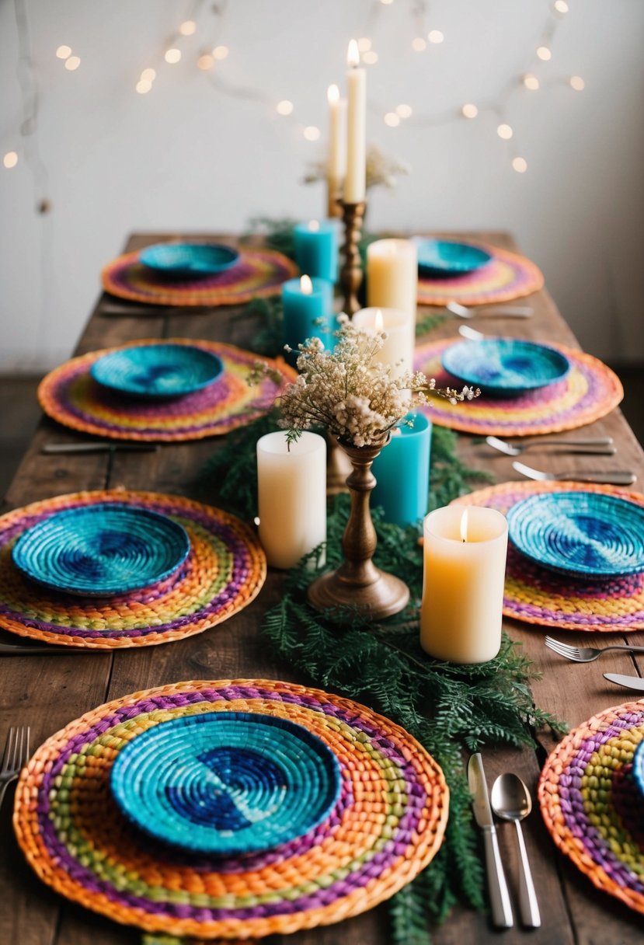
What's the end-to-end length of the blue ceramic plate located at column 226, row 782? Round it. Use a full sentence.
The longest visible dimension of the blue ceramic plate located at column 226, row 782 is 0.2m.

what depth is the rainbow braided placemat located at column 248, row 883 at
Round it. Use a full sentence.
The rainbow braided placemat located at column 248, row 883 has a depth from the camera of 1.4m.

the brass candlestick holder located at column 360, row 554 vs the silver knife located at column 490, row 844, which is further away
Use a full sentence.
Between the brass candlestick holder located at column 360, row 554 and the silver knife located at column 490, row 844, the greater distance from the camera belongs to the brass candlestick holder.

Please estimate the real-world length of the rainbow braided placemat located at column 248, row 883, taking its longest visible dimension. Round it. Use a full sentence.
The length of the rainbow braided placemat located at column 248, row 883 is about 0.4m.

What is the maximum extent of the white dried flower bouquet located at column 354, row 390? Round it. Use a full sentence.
In real life, the white dried flower bouquet located at column 354, row 390 is about 0.2m long.

